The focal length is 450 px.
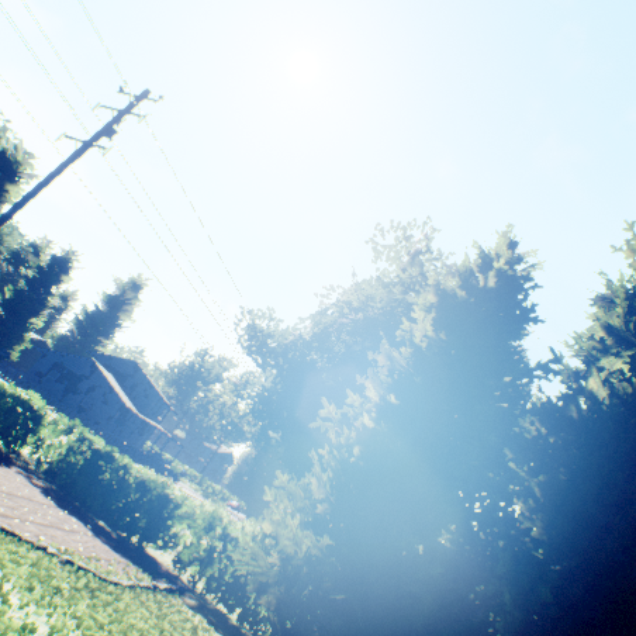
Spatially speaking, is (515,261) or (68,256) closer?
(515,261)

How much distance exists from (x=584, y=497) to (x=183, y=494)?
11.0m

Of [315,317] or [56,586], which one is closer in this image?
[56,586]

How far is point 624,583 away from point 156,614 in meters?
8.45

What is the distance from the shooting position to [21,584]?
6560 mm

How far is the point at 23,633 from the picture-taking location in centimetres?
542

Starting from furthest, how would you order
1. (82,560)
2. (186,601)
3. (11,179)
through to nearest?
(11,179), (186,601), (82,560)

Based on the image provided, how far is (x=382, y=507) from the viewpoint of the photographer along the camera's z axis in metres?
9.36

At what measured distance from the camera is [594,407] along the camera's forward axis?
9667mm

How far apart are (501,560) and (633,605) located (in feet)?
7.20

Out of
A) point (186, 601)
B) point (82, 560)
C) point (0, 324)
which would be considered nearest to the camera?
point (82, 560)

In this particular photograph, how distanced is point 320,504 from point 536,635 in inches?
186

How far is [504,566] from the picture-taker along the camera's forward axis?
726 centimetres

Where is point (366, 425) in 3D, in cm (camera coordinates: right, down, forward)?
(114, 251, 1024)

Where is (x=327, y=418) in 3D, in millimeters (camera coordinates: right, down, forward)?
(573, 5780, 25310)

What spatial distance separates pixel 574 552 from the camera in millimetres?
7707

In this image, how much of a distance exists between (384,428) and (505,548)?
11.1ft

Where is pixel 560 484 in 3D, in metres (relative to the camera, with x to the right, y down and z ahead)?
(4.69, 3.24, 8.41)

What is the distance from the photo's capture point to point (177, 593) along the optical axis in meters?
10.9

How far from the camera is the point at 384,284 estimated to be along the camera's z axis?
27070 mm

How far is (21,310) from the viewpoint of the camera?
51.0 metres

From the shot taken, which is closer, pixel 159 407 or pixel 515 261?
pixel 515 261

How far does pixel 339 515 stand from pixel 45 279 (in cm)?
5387
